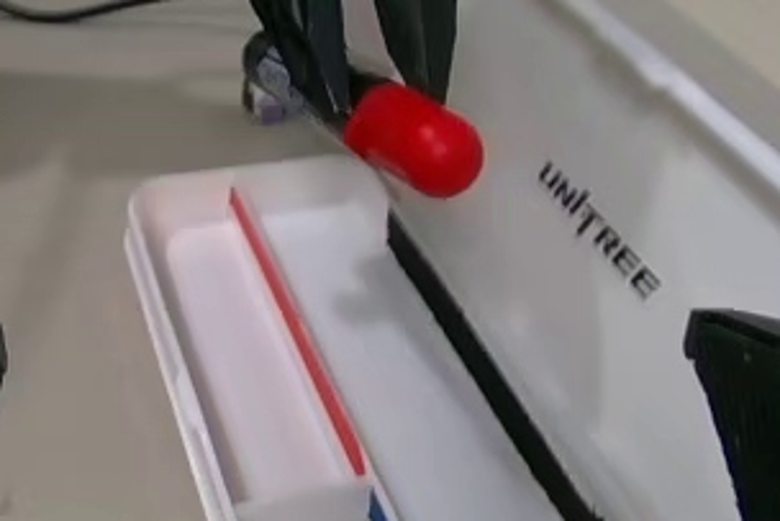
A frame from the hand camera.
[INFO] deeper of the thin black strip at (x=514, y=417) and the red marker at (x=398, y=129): thin black strip
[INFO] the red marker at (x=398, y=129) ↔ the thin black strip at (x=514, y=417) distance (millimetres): 109
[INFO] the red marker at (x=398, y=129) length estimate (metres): 0.031
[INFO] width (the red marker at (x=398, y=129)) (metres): 0.017
